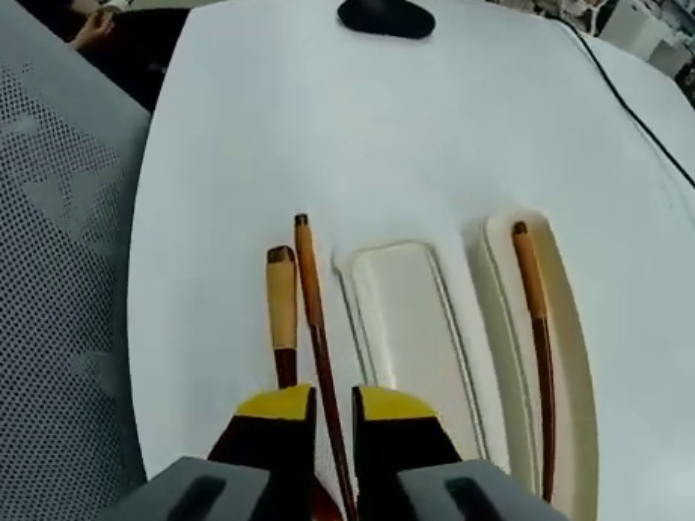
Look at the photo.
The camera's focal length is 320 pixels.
[request] Note to self: check how much farther the spot at pixel (529, 39) is from the camera than the spot at pixel (484, 306). Report lengths in centimetres.
[reply] About 12.5 centimetres
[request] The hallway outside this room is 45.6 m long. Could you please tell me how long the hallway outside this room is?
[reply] The hallway outside this room is 45.6 m long.
[request] What depth does the camera see the white table @ (463, 119) at, in centimetres?
[reply] About 22.0 centimetres
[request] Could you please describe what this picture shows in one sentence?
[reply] A gripper with yellow-tipped jaws is held over a white table with wooden-handled utensils, including chopsticks, and an open pale case, with a black mouse farther back.
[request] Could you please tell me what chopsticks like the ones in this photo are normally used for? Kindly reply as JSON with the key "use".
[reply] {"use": "picking up and eating food"}
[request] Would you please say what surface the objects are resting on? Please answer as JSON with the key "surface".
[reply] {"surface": "white table"}
